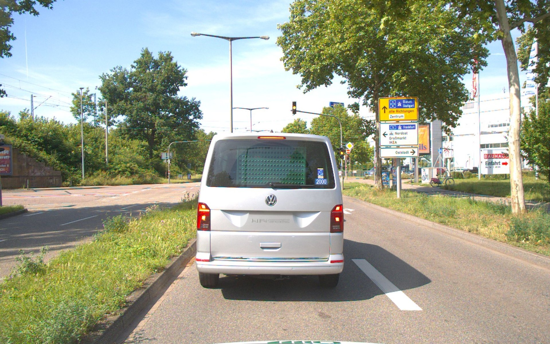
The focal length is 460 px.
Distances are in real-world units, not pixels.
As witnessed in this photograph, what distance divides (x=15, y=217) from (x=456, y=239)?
16415 mm

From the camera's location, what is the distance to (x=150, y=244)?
23.0 feet

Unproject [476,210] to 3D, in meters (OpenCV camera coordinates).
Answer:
(6.72, 1.34, 15.78)

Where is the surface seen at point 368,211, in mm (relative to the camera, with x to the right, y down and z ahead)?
(3471, 1587, 18015)

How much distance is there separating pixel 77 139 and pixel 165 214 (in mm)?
50830

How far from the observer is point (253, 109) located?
6767 cm

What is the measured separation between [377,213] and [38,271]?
13343 millimetres

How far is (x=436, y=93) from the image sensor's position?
23981 mm

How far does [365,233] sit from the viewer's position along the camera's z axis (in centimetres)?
1165

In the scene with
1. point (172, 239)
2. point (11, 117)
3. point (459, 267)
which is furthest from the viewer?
point (11, 117)

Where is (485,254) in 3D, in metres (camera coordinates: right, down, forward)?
(3.92, 1.54, 8.79)

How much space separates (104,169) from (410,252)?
2027 inches

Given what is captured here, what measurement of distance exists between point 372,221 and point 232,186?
961 cm

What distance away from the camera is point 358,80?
2503 centimetres

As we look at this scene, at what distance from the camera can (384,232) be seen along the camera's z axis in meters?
11.8

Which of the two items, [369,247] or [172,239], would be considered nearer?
[172,239]

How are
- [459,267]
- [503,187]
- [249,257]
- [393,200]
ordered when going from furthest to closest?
[503,187] > [393,200] > [459,267] > [249,257]

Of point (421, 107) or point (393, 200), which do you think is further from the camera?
point (421, 107)

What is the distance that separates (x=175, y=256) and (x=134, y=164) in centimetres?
6003

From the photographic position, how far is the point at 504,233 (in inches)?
391

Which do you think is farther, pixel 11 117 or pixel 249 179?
pixel 11 117

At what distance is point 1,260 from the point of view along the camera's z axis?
8.43 meters

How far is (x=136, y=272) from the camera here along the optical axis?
5.64 meters
